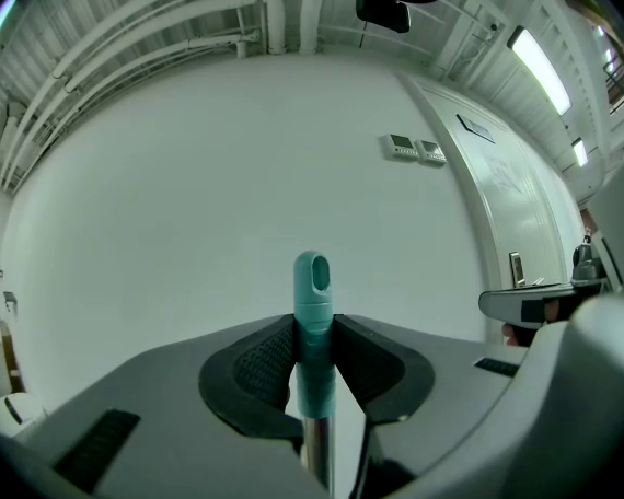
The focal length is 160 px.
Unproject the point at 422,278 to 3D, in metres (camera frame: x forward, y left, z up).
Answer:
(0.313, -0.234, -0.066)

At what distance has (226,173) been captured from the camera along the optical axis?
0.341 m

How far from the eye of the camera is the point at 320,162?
363mm

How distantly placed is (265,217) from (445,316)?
44.5cm

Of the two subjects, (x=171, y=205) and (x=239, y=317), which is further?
(x=171, y=205)

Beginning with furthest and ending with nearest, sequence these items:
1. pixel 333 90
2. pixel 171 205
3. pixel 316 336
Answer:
pixel 333 90 → pixel 171 205 → pixel 316 336

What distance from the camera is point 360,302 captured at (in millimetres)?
296

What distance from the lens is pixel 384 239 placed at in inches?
12.94

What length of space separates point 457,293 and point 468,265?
8.8 cm

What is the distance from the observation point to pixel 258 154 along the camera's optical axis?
14.11 inches

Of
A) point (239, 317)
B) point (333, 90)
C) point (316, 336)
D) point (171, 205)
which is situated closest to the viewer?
point (316, 336)

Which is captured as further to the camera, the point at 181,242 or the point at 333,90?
the point at 333,90

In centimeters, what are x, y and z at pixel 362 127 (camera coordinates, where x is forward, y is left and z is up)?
(40.7, -15.3, 36.5)

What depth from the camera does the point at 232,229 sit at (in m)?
0.314

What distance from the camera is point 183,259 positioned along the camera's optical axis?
293mm

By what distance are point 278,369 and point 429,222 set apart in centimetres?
42.5

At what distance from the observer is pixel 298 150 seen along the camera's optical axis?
36.8 cm

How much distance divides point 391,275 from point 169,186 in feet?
1.852

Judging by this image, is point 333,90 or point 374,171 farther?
point 333,90

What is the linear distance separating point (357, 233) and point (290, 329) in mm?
270

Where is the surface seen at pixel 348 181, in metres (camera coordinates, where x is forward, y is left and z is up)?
(0.356, -0.085, 0.158)

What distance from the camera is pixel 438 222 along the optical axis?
349mm

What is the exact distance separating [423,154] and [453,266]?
13.29 inches
